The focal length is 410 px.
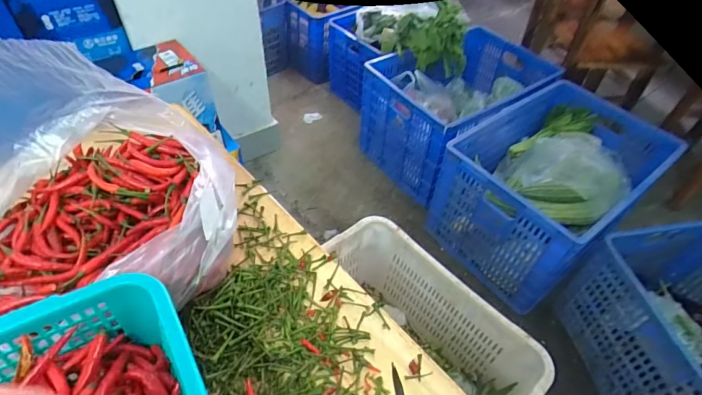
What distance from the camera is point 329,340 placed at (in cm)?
45.6

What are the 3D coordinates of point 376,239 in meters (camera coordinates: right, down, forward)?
(0.079, 0.128, 1.247)

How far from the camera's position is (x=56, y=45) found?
40.8 centimetres

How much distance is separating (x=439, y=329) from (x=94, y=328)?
3.201ft

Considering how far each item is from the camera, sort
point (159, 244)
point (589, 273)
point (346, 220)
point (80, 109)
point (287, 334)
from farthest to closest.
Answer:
point (346, 220)
point (589, 273)
point (80, 109)
point (287, 334)
point (159, 244)

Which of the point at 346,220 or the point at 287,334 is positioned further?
the point at 346,220

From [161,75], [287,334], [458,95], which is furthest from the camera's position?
[458,95]

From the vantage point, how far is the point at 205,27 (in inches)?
50.37

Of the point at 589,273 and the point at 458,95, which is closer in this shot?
the point at 589,273

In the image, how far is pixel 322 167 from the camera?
69.25 inches

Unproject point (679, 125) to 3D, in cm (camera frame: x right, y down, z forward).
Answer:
(147.6, -32.4, 182.4)

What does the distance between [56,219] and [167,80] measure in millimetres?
695

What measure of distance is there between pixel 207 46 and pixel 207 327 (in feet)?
3.663

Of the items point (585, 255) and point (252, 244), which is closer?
point (252, 244)

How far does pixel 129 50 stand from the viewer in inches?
47.11

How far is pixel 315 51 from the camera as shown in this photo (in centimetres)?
206.8

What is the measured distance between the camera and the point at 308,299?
49.1 centimetres

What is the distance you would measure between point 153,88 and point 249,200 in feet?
2.216

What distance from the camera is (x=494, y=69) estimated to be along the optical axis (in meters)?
1.841

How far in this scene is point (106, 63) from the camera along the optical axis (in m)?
1.184

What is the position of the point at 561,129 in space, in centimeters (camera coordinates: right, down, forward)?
(80.1, -26.1, 154.7)

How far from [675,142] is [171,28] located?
1.685 m

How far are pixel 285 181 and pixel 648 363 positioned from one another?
130.0cm
